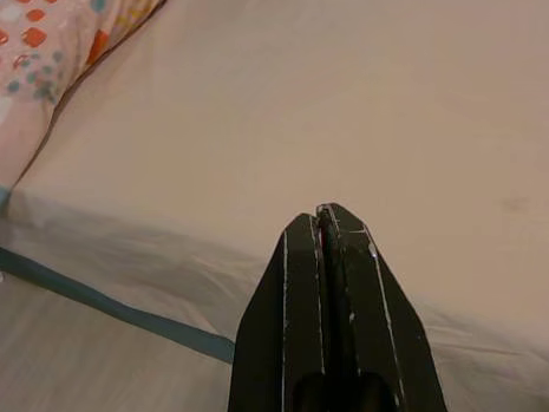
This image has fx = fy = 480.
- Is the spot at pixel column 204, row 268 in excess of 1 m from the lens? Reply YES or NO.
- NO
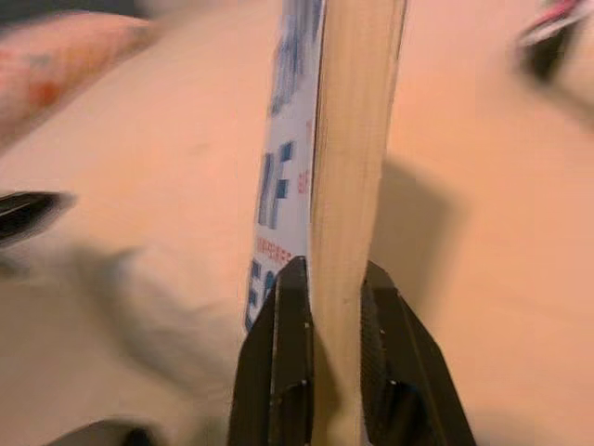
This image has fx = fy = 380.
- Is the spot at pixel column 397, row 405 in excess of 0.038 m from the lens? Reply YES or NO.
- YES
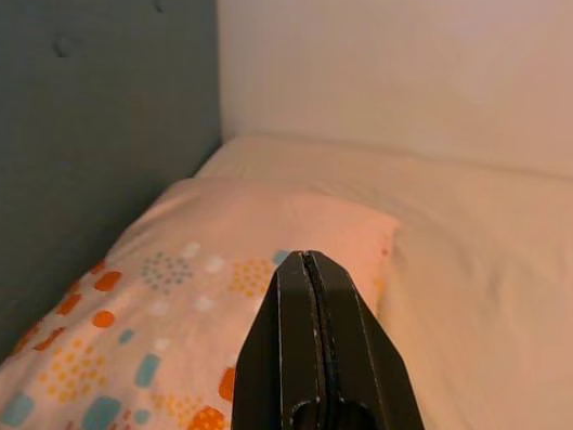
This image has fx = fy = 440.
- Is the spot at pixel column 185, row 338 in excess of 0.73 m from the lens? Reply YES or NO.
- NO
